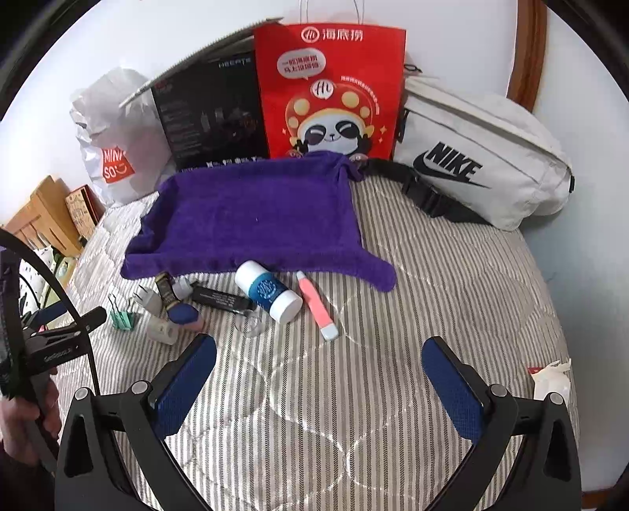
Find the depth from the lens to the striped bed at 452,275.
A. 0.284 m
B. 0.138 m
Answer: A.
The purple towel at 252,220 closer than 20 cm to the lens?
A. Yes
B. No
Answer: B.
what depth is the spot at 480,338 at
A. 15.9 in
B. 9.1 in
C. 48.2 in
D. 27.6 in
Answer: B.
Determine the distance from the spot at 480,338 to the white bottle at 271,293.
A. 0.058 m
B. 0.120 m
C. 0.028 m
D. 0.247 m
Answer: D.
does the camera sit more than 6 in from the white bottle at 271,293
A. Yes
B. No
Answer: A.
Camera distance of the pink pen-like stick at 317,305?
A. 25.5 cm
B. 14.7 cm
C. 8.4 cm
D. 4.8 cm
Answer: A.
